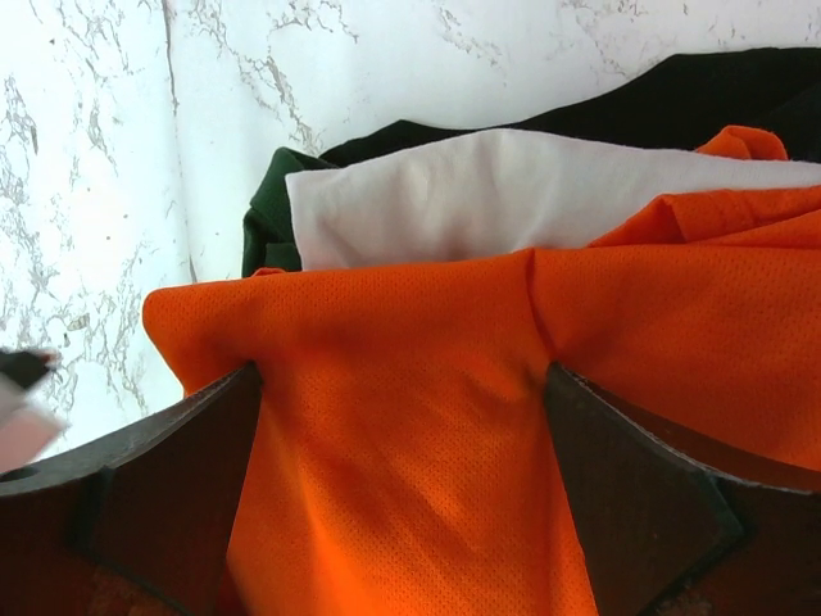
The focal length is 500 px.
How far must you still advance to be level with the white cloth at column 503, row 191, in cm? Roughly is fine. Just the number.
4
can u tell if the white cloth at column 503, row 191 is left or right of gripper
right
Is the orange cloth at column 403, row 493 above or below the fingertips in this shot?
Below
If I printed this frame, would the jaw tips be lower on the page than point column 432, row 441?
Nope
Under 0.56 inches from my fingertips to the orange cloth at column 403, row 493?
Nope
